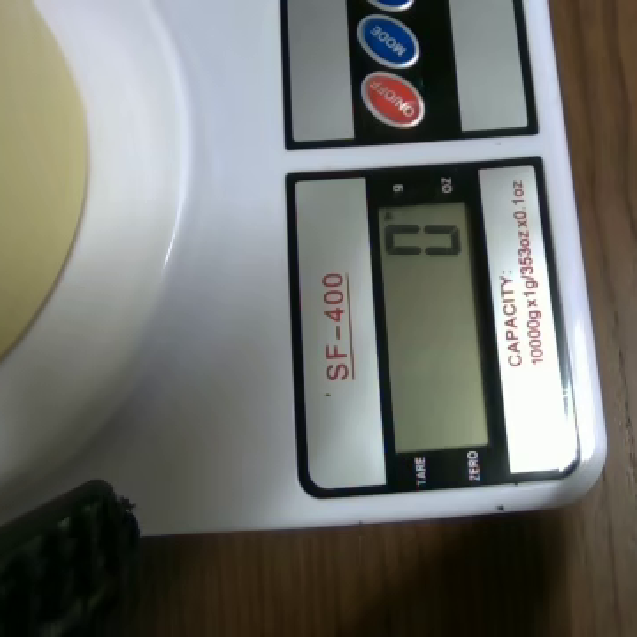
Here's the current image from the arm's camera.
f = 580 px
1. How far are the gripper fingertips from the scale at x=301, y=360? Roughly is fine. Say it as you would aloud.
four centimetres
2. Are my fingertips within 20 centimetres of the blue button at x=388, y=41?
yes
3. find the forward offset of the display at x=423, y=230 from the fingertips along the gripper's axis
Roughly is fine. Say it as you would aloud.
five centimetres
4. tell me up or down in the wrist image to point at the display at x=423, y=230
up
